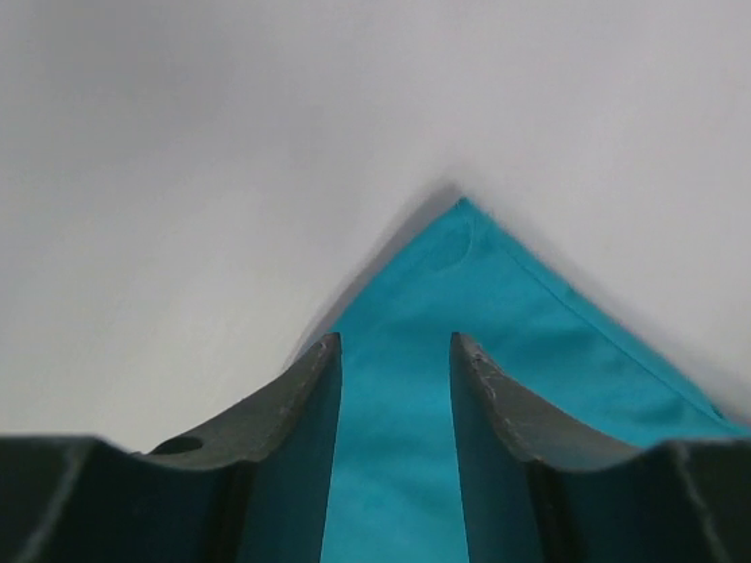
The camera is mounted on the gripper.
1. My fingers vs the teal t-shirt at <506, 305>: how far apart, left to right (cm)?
Best guess: 5.5 centimetres to the right.
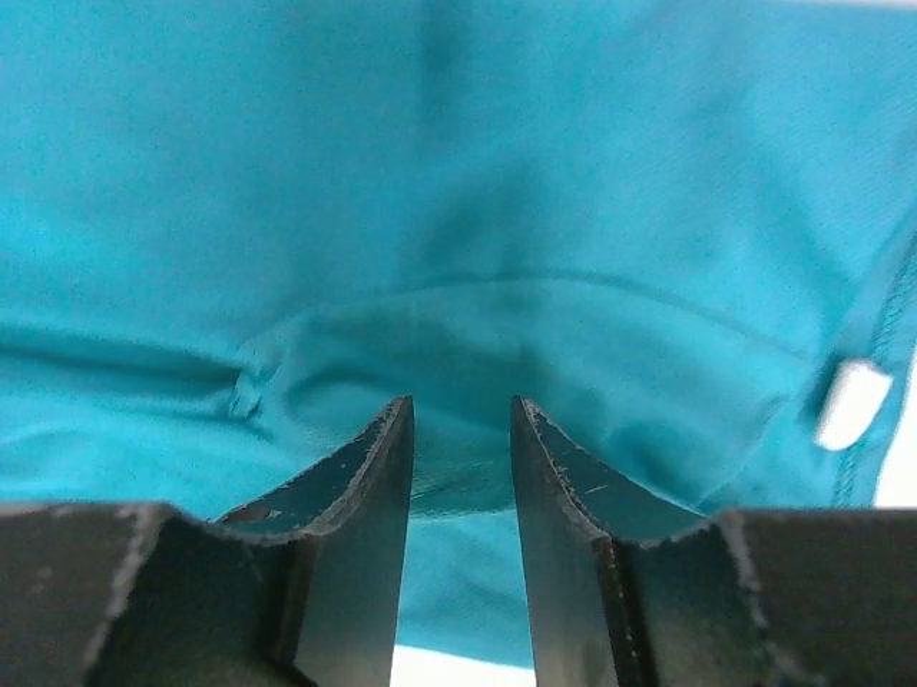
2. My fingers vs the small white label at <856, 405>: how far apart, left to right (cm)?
Best guess: 11.9 centimetres to the right.
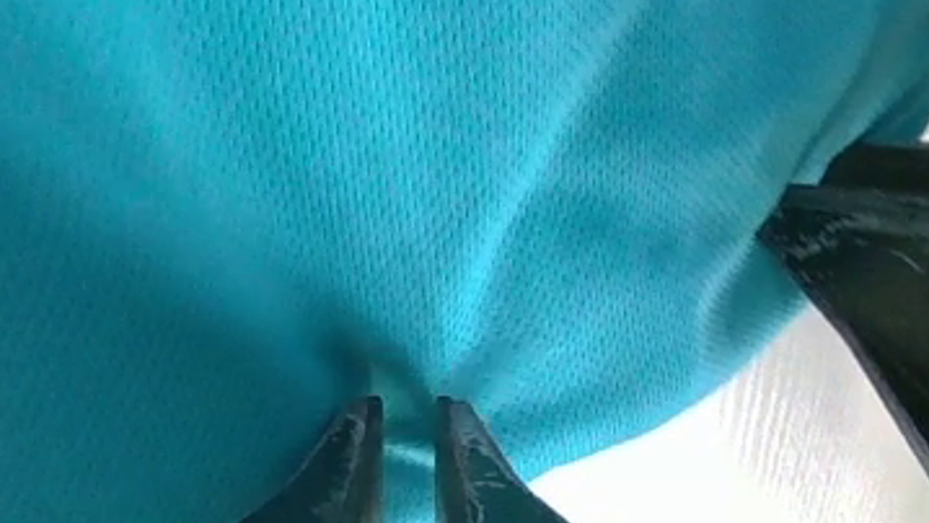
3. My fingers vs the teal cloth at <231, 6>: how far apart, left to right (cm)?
Best guess: 1.6 centimetres to the left.
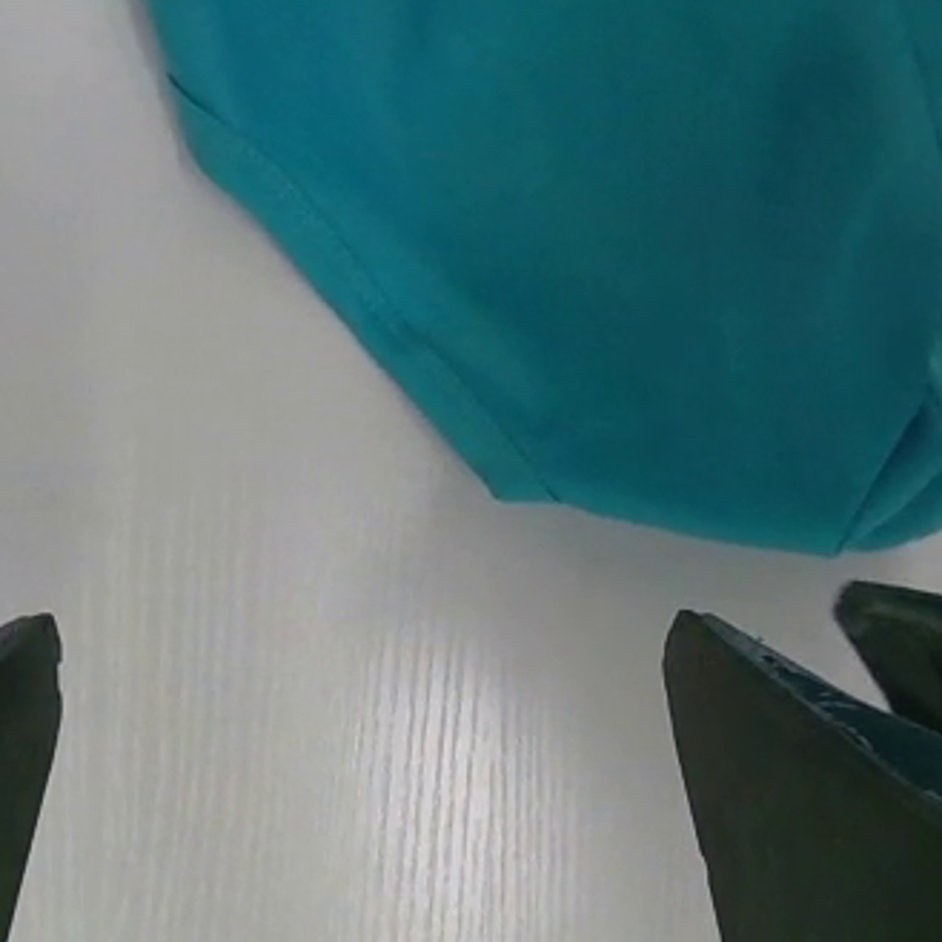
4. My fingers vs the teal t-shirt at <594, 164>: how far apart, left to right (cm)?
Best guess: 6.5 centimetres to the right.
